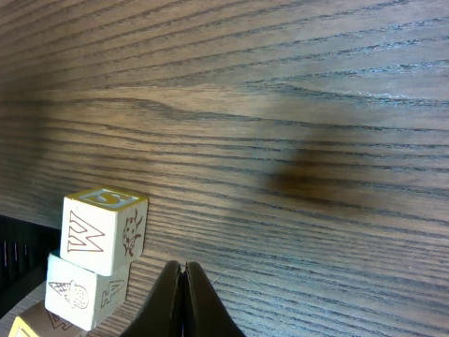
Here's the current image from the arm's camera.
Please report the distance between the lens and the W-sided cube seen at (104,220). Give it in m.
around 0.130 m
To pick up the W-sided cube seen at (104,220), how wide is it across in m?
around 0.038 m
